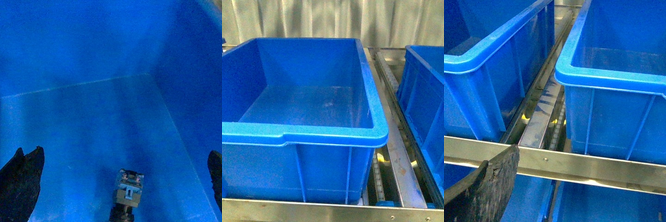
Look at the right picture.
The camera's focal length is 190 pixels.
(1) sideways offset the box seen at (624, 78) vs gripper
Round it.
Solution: right by 4 centimeters
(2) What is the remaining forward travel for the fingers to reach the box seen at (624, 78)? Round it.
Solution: 10 centimeters
